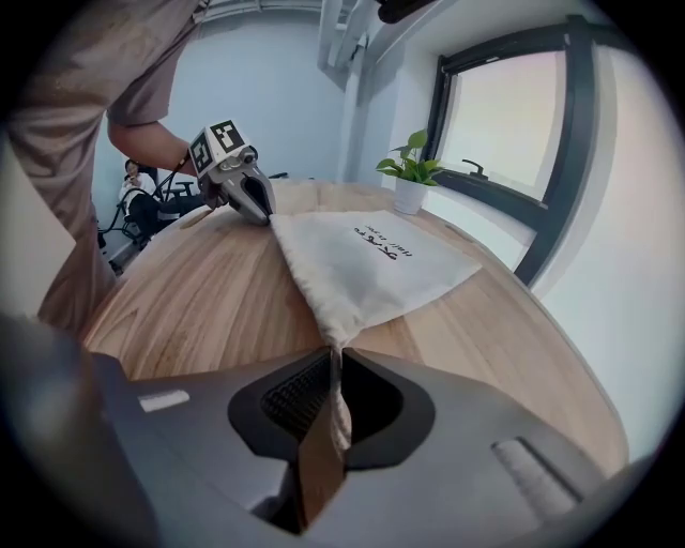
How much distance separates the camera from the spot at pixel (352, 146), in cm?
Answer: Looks like 128.0 cm.
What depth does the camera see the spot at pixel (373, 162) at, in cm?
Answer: Approximately 108.8 cm.
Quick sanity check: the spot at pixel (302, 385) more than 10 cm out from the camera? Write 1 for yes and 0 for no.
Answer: 0
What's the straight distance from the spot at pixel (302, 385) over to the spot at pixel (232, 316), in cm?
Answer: Roughly 9.4 cm.
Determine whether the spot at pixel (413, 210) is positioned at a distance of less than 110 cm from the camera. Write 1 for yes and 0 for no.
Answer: 1
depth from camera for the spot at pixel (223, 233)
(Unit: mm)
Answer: 236 mm or so.
